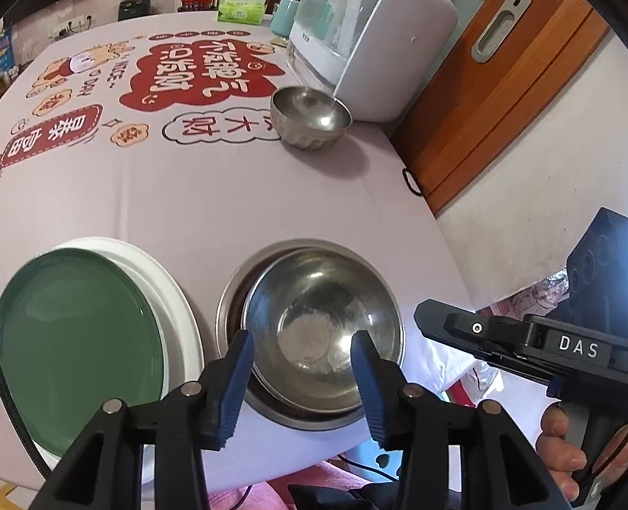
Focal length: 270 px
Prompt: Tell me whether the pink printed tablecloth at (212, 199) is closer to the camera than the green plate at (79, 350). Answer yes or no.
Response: no

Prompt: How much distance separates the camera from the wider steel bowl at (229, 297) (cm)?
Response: 18.6 centimetres

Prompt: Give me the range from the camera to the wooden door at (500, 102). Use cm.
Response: 24.5 centimetres

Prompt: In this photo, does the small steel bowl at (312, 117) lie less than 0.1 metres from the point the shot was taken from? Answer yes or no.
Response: no

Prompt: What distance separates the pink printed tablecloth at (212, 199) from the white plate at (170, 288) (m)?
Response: 0.114 metres

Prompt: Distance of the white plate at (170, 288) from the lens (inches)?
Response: 8.0 inches

